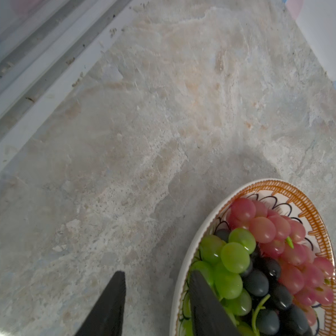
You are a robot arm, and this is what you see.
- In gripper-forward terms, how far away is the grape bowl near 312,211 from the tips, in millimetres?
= 88
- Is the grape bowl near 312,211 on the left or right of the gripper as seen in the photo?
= right
